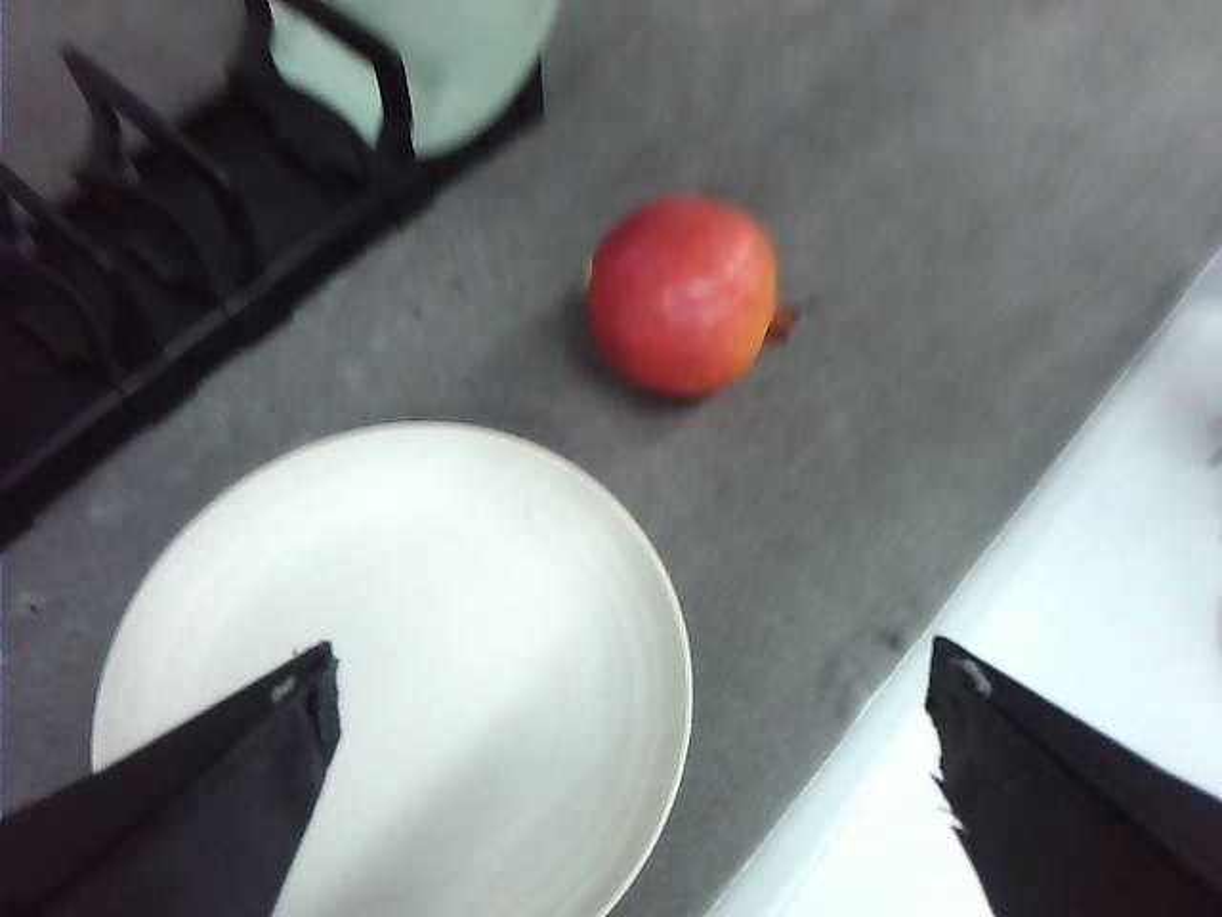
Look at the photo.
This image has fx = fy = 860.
Compared to the white plate at (x=493, y=602), which way vertically is the black dish rack at (x=188, y=239) in the image, down or up? -> up
In the camera view, which way is the pomegranate from the white plate at (x=493, y=602): left or right? -> right
Keeping the white plate at (x=493, y=602) where it is, which way must the black dish rack at (x=188, y=239) be moved to reach it, right or left? -> right
Is the pomegranate too broad to fit between fingers with a 5.5 cm opening? -> yep
